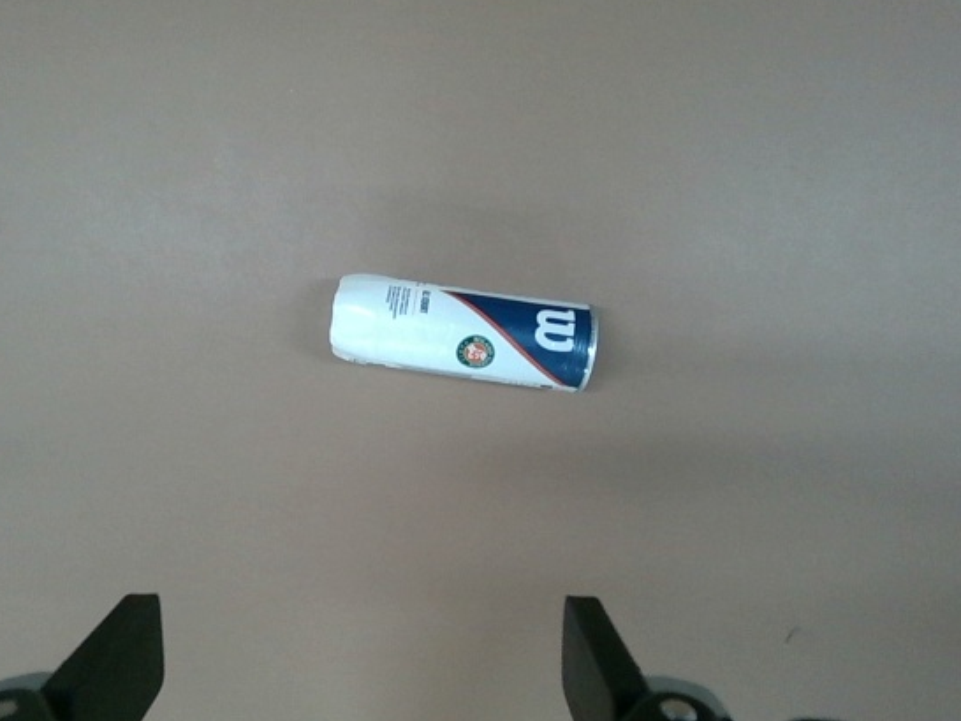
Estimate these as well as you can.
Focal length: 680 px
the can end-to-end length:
0.208 m
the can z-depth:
0.538 m
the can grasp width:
0.068 m
